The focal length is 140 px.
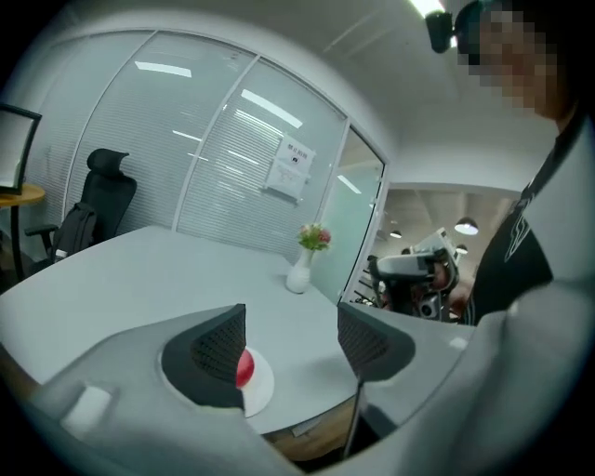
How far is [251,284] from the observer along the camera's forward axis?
550 millimetres

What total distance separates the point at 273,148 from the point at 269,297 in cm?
111.4

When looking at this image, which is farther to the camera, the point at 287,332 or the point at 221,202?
the point at 221,202

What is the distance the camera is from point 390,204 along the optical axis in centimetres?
433.7

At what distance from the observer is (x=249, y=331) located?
0.31 meters

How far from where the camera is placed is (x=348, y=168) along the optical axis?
5.073 ft

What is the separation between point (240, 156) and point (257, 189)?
28.5 cm

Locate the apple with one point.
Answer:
(244, 368)

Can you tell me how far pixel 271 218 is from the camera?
1.17m

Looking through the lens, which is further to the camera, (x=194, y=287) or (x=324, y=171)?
(x=324, y=171)

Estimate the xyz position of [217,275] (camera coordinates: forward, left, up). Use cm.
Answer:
(51.5, 32.1, -16.1)

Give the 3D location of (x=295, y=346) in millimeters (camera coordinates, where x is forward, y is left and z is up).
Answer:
(304, 3, -282)

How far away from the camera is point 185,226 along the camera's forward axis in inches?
33.72

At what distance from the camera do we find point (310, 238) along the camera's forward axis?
58.4 centimetres

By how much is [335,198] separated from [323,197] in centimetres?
24.2

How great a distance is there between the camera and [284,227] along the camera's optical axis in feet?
4.07

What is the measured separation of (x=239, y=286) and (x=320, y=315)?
1.075 ft

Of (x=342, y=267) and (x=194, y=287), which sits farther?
(x=342, y=267)
